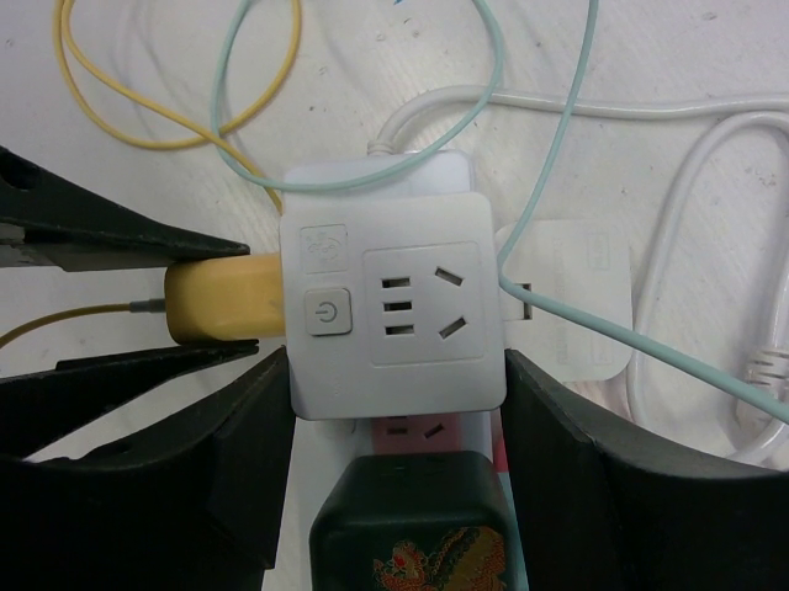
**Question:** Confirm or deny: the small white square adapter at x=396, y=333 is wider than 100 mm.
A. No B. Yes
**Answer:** A

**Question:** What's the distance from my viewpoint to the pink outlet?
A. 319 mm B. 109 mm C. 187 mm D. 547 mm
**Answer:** C

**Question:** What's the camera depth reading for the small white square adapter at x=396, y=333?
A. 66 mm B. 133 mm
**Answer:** B

